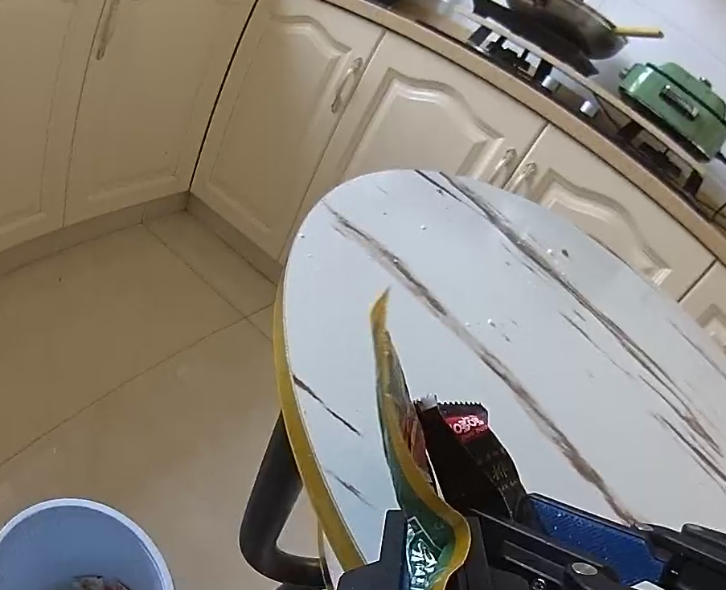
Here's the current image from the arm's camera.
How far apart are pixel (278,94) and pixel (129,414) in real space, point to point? 0.924 metres
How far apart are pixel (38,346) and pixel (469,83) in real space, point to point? 1.146 metres
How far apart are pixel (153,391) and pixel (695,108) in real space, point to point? 1.356 metres
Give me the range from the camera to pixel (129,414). 1.027 metres
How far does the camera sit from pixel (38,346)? 1.052 metres
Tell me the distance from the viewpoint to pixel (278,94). 1.388 metres
